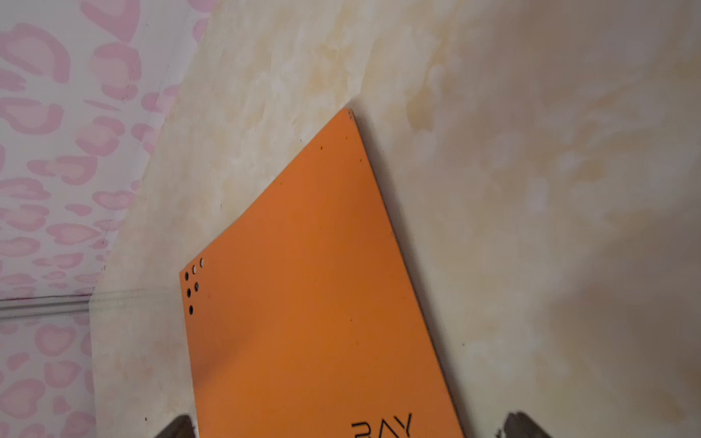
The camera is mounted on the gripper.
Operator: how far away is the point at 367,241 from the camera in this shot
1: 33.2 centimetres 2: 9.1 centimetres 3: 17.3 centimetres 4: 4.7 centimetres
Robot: 3
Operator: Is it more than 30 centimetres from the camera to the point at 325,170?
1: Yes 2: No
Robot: 2
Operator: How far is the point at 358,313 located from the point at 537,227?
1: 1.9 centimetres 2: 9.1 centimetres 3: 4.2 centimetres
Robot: 2
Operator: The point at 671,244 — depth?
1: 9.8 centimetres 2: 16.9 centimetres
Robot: 1
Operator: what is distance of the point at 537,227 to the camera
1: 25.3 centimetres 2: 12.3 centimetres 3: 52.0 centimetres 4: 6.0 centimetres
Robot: 2
